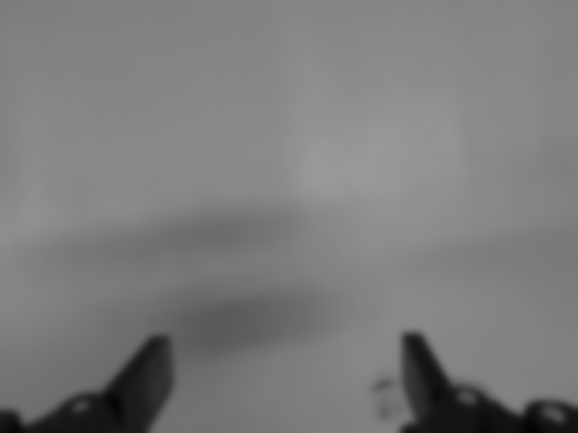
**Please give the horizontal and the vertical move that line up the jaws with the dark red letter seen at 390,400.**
7.4 cm to the right and 12.2 cm down in the end effector's frame.

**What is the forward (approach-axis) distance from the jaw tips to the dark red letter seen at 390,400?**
13.8 cm forward.

